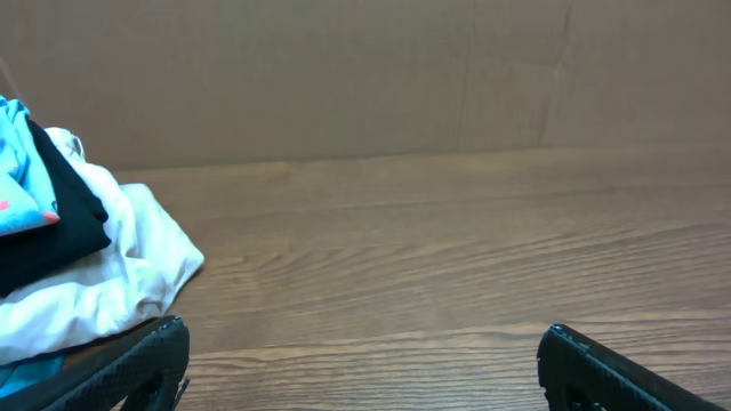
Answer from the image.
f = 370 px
Along the gripper's forward direction, how far do the fingertips have left to the black garment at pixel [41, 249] (millimetres)?
It's 144 millimetres.
If I wanted my jaws lined up with the black garment, how far would I slide sideways (millimetres)?
My estimate is 225 millimetres left.
